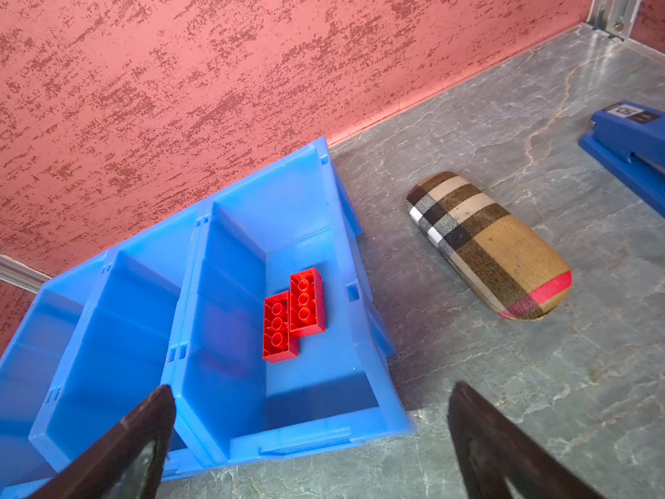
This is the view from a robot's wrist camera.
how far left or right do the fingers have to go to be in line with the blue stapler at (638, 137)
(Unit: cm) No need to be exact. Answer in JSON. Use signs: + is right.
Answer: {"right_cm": 27}
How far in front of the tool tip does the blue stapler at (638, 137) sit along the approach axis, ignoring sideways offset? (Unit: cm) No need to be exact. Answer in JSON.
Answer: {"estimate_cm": 17}
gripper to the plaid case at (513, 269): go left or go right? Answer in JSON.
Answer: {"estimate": "right"}
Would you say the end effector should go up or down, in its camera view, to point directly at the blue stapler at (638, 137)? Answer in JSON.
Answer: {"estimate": "up"}
